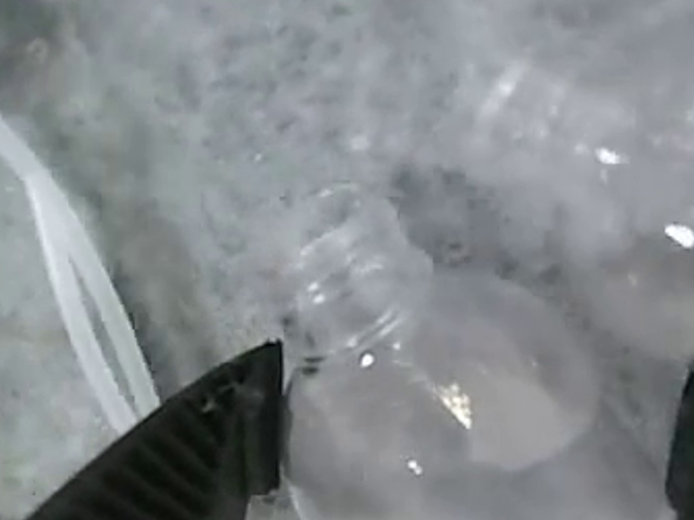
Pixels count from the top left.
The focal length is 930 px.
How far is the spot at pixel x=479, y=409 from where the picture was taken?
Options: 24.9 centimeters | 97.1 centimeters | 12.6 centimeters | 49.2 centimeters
12.6 centimeters
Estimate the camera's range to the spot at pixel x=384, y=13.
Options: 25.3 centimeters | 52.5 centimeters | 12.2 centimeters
12.2 centimeters
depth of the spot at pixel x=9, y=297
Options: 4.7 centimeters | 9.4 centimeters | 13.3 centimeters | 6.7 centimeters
13.3 centimeters
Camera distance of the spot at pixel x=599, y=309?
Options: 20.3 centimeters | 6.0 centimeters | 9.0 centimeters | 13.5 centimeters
13.5 centimeters
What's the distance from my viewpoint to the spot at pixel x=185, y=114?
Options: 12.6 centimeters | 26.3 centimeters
12.6 centimeters
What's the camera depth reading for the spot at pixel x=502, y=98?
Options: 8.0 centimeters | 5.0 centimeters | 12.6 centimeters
12.6 centimeters
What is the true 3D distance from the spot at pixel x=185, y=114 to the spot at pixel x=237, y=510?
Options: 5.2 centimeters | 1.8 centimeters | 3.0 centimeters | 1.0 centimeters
5.2 centimeters
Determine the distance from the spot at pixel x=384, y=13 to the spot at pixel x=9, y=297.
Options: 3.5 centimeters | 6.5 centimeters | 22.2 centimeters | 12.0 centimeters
6.5 centimeters
